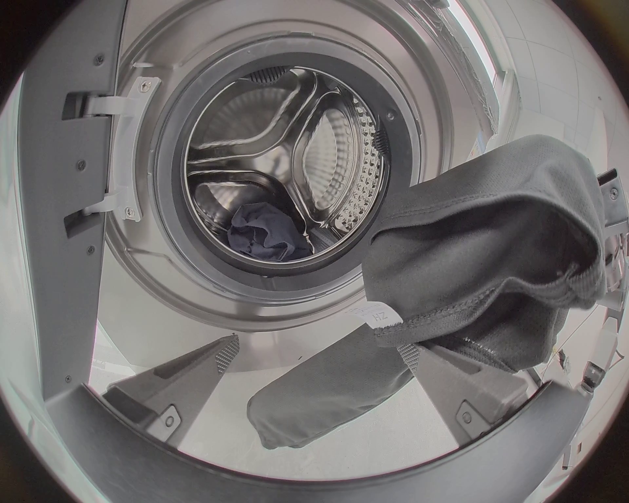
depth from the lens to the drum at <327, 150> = 42.9 centimeters
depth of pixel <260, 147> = 34.7 centimeters
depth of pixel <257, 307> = 24.6 centimeters
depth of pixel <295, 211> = 48.8 centimeters
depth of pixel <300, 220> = 51.2 centimeters
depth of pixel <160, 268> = 15.6 centimeters
